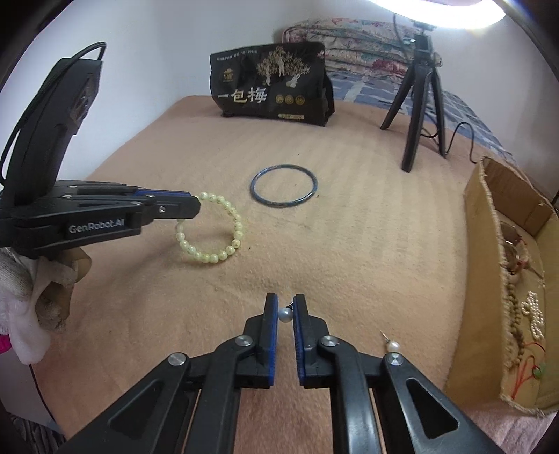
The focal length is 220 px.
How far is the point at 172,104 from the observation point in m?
0.479

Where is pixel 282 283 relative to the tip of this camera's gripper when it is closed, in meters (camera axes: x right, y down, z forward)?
(0.000, -0.007, 0.027)

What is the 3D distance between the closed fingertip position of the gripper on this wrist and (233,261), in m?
0.062

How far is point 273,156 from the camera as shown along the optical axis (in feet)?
0.860

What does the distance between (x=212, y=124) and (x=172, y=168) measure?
15.3 cm

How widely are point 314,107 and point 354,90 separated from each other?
374 millimetres

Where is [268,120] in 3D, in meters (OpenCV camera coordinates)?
(-0.022, -0.219, 0.340)

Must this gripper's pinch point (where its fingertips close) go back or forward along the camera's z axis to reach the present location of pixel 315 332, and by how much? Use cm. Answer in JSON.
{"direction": "back", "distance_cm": 4.2}

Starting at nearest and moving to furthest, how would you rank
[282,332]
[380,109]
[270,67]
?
[282,332] → [270,67] → [380,109]

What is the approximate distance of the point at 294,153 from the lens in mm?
262

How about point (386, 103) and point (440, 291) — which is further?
point (386, 103)

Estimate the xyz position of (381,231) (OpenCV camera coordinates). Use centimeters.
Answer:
(9.0, -1.1, 17.7)

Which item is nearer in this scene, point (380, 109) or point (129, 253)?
point (129, 253)

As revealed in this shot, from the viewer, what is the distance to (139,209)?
3.52 inches

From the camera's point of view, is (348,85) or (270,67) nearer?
(270,67)

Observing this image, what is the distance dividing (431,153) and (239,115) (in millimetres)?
361

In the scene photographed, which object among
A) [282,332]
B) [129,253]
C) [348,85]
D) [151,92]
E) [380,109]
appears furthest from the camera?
[348,85]

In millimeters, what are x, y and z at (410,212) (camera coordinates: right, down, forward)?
(132, -32, 189)

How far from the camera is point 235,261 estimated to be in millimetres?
172

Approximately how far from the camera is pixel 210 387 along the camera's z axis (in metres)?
0.053

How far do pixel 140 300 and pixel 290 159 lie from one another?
23.0 centimetres

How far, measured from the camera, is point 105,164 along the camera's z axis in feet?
1.142

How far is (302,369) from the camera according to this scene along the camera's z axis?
2.74 inches

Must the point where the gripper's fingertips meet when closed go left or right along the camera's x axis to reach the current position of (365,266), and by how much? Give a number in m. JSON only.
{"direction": "right", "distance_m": 0.065}

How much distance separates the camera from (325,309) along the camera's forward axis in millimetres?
142

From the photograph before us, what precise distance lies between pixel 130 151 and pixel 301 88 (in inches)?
14.60

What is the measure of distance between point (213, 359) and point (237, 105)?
41.9 cm
